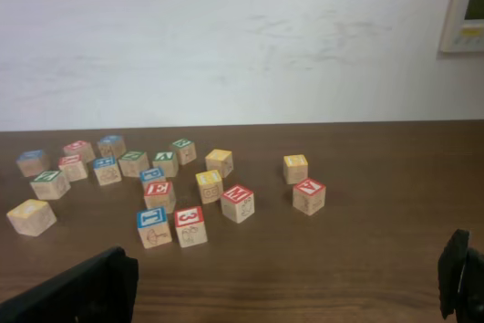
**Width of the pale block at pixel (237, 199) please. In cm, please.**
The breadth of the pale block at pixel (237, 199) is about 3.9 centimeters.

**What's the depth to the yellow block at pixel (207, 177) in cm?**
From where the picture was taken, the yellow block at pixel (207, 177) is about 39.7 centimeters away.

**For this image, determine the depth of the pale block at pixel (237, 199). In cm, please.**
The estimated depth of the pale block at pixel (237, 199) from the camera is 35.5 centimeters.

